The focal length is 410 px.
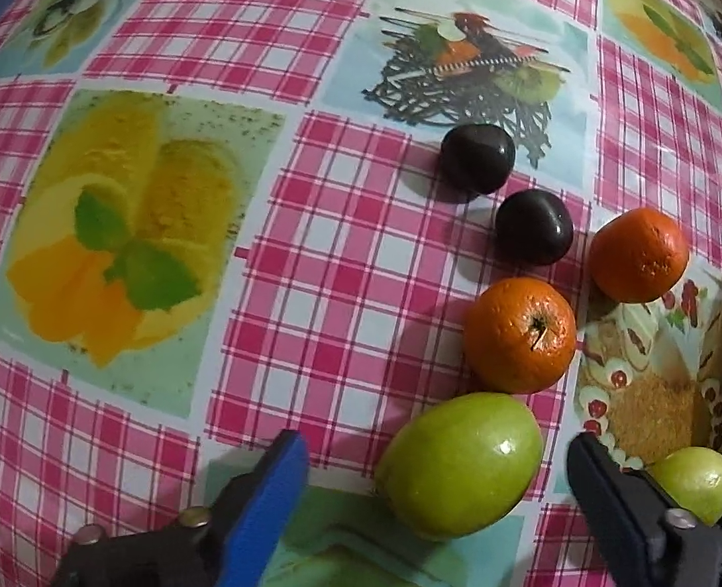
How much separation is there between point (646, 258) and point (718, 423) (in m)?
0.115

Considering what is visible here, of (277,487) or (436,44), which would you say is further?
(436,44)

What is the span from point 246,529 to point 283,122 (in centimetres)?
13.3

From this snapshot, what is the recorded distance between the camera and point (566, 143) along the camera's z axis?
0.501 ft

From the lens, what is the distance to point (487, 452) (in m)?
0.094

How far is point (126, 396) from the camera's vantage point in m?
0.121

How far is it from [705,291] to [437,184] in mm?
144

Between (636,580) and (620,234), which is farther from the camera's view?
(620,234)

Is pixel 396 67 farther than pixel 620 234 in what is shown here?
Yes

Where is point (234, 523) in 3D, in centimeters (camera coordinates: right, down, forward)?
(-2.7, 4.5, 7.0)

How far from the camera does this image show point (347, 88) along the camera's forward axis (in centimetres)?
14.9

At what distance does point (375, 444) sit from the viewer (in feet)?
0.410

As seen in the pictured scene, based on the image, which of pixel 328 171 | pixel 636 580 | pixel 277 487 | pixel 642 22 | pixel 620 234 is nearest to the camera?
pixel 636 580

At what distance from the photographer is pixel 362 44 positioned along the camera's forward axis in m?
0.154

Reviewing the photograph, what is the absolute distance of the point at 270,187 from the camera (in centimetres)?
13.9

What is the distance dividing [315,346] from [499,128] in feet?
0.322

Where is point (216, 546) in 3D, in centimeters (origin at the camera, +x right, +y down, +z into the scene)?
(-3.0, 4.7, 6.4)

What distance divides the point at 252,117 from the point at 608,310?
159 millimetres

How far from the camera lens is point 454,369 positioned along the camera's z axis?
0.432 feet

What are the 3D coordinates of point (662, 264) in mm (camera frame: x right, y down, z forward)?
(98, -12, 107)

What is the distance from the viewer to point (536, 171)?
0.487 feet

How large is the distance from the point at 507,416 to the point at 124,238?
14.1 cm

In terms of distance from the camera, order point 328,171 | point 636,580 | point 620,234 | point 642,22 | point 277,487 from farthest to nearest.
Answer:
point 642,22, point 328,171, point 620,234, point 277,487, point 636,580
